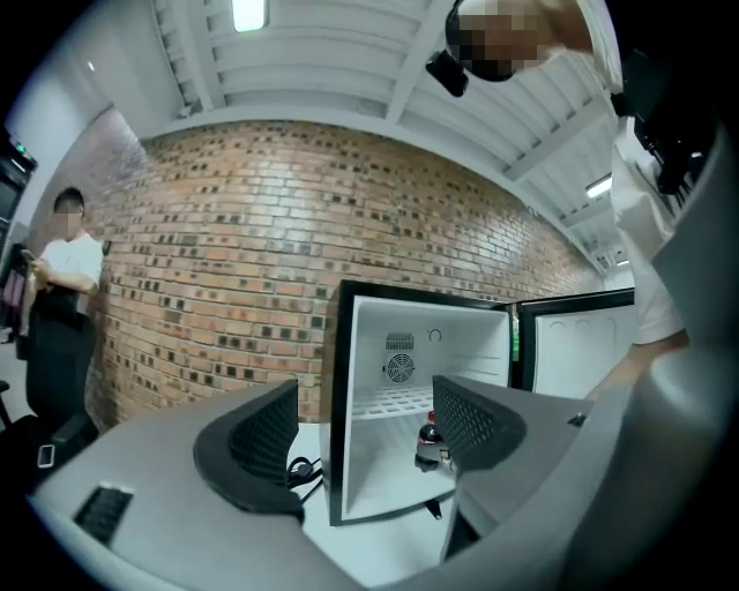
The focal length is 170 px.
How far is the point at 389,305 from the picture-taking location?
0.283 m

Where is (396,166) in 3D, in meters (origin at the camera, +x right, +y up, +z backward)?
(0.198, 0.835, -1.006)

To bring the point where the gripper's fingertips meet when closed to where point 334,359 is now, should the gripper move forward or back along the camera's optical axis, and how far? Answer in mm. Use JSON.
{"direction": "forward", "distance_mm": 128}

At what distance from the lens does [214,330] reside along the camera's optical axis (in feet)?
1.946

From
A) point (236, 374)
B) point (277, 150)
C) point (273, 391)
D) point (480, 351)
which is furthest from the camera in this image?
point (277, 150)

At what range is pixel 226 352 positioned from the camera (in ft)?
1.943

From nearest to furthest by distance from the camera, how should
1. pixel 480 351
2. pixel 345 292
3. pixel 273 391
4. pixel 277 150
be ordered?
pixel 273 391
pixel 345 292
pixel 480 351
pixel 277 150

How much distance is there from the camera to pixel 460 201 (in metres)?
1.102

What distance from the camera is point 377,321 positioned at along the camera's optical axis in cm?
48.3

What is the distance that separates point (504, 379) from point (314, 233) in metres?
0.875

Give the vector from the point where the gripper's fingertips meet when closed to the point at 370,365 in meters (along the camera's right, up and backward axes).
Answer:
(0.001, -0.147, -0.346)

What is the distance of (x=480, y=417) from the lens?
0.050m

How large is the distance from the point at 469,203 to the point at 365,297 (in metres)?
1.346

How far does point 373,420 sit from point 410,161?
147.8 cm

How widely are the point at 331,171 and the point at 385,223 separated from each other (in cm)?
44.1

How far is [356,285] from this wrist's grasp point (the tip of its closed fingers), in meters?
0.169

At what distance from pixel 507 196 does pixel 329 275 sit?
194.0 cm

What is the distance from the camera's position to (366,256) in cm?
81.9

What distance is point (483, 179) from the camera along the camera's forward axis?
129.2cm

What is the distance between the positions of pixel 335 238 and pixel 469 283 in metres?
0.810

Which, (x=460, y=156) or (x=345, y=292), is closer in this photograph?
(x=345, y=292)

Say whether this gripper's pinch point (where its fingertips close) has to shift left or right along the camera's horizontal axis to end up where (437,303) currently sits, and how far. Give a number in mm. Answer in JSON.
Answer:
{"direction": "right", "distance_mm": 117}

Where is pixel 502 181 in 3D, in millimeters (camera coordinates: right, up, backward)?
(1452, 1183, -1398)

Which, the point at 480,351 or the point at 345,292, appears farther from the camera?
the point at 480,351

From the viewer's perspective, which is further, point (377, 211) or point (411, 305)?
point (377, 211)

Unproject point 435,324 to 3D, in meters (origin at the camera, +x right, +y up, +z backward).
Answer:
(0.222, -0.105, -0.535)

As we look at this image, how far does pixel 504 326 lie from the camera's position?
359 mm
